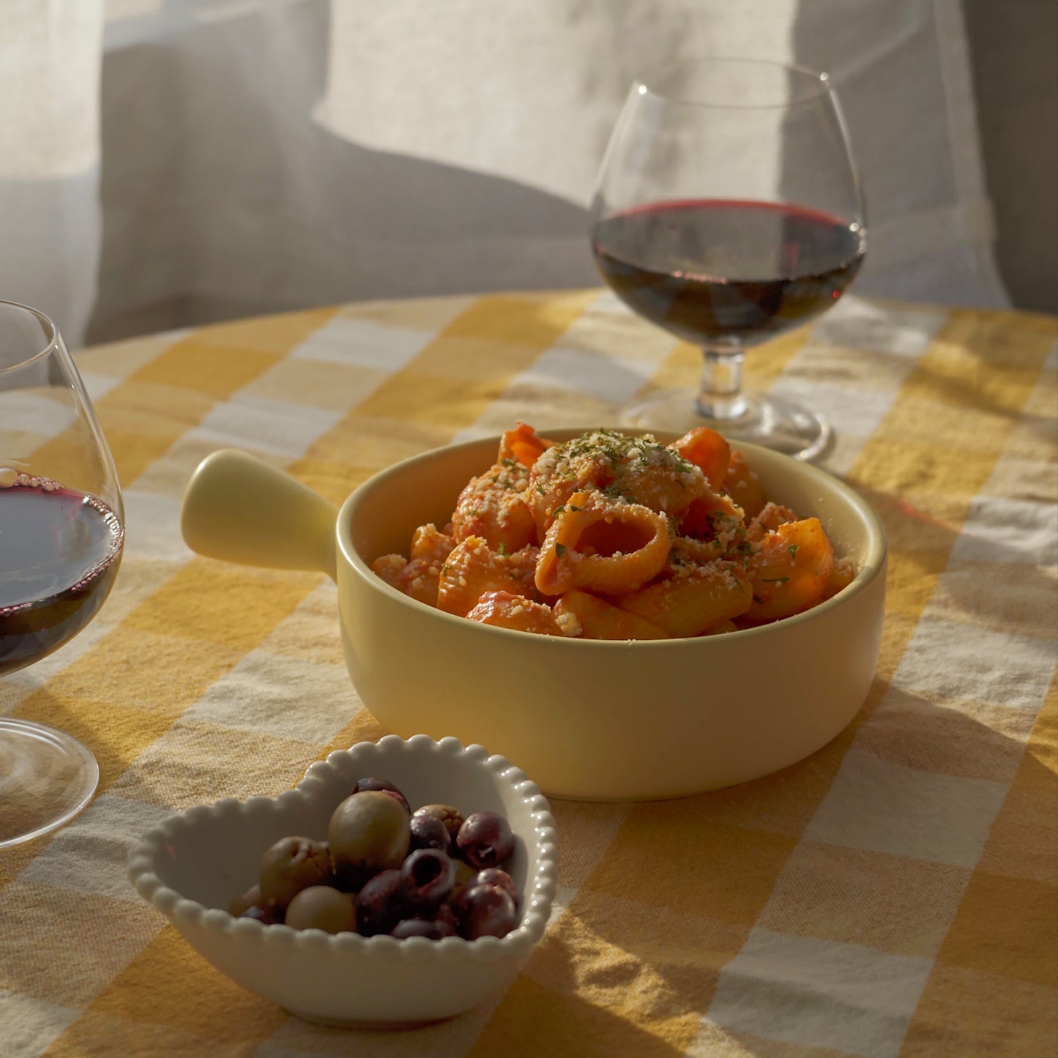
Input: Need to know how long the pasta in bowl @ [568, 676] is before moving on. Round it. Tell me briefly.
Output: Estimated 19 cm.
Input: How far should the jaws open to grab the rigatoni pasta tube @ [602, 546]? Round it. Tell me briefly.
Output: Something like 3 cm.
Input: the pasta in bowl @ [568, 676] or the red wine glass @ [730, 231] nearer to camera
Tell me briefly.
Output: The nearer one is the pasta in bowl.
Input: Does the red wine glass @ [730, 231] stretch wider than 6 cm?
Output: yes
